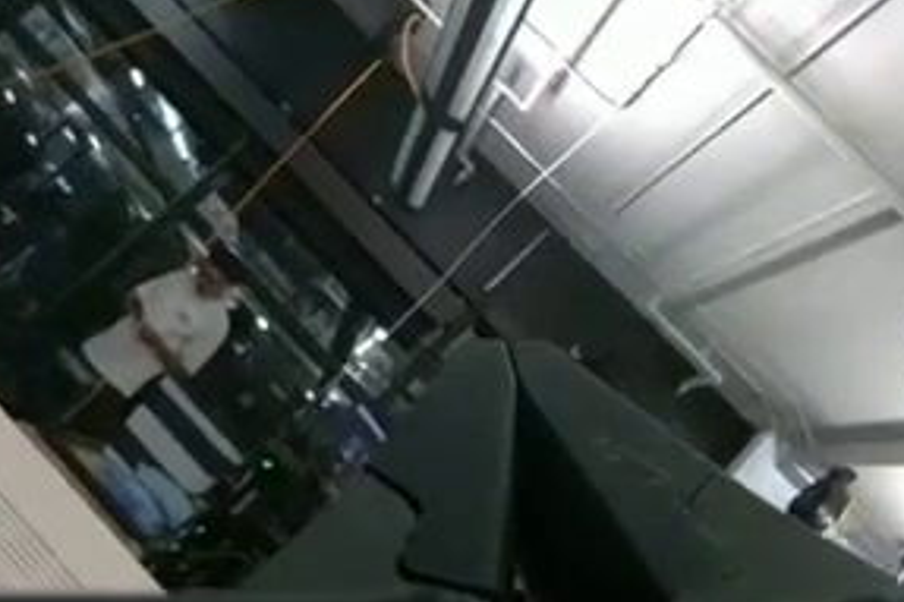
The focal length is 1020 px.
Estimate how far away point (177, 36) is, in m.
4.854
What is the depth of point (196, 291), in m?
4.468
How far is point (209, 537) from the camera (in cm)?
215.4
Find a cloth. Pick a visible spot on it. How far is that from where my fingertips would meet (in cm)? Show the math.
Where the fingertips would meet: pixel (520, 386), depth ≈ 11.0 cm
Cloth: pixel (184, 313), depth ≈ 442.1 cm
Forward = object depth − fingertip depth = 442.1 − 11.0 = 431.1 cm
Right of the fingertips ≈ -105.5 cm
Down from the fingertips ≈ 43.6 cm
Distance = √(forward² + right² + down²) = √(431.1² + (-105.5)² + 43.6²) = 446.0 cm
